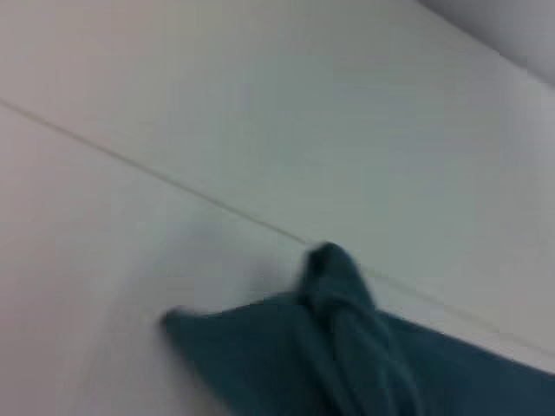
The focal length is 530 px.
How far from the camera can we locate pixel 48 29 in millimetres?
374

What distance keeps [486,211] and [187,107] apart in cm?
30.6

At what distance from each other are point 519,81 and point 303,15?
1.284 feet

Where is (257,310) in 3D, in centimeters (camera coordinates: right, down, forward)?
(-0.8, 5.7, 30.6)

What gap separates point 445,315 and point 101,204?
0.253 m

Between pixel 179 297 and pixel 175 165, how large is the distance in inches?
3.94

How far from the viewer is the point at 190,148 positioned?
0.367 metres

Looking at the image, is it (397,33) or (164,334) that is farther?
(397,33)

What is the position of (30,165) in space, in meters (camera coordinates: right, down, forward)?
(-0.134, -0.026, 0.296)

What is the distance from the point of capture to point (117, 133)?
0.343 meters

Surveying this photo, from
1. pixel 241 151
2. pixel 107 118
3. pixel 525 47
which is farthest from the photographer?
pixel 525 47

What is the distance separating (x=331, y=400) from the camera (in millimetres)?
292

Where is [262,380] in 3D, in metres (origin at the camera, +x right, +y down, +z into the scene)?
(-0.005, 0.090, 0.283)

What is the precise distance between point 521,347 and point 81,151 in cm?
34.8

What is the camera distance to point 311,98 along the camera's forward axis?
0.487 meters

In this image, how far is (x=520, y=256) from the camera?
492 mm

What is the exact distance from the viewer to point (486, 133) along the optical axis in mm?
626

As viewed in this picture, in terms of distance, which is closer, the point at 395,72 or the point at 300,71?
the point at 300,71

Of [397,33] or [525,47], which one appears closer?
[397,33]

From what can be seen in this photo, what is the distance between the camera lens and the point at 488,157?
588 mm

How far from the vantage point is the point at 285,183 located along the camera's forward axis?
1.292 feet

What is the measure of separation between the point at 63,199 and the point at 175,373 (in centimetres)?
11.4

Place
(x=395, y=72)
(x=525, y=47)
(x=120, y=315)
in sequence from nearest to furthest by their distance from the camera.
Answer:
(x=120, y=315), (x=395, y=72), (x=525, y=47)
